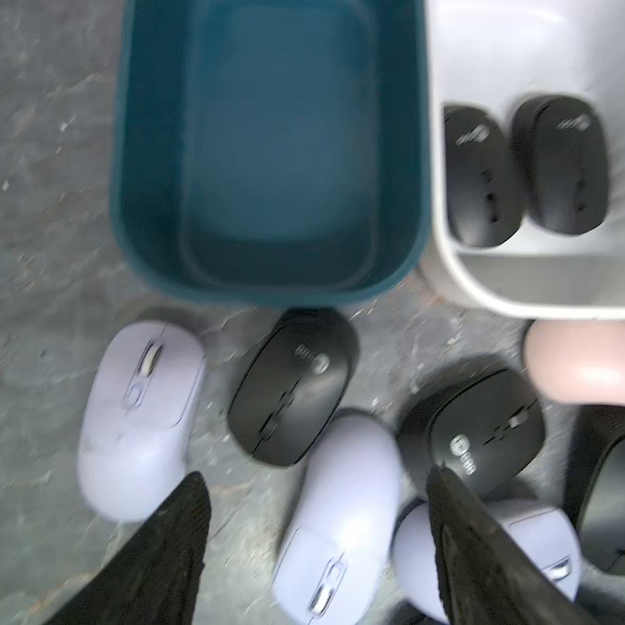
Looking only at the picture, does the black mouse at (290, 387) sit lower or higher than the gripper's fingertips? The black mouse at (290, 387) is higher in the picture.
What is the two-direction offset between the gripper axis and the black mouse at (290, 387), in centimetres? Aligning the claw with the black mouse at (290, 387) in the gripper frame takes 1.7 centimetres to the left and 4.7 centimetres down.
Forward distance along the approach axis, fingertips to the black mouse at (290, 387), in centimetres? Something like 9.8 centimetres.
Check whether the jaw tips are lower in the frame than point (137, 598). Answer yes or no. No.
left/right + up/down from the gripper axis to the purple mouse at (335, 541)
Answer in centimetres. You'd move 0.8 centimetres to the right and 11.0 centimetres down.
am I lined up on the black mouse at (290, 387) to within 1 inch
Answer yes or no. no
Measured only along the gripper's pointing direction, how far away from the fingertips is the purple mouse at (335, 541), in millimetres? Approximately 53 millimetres.
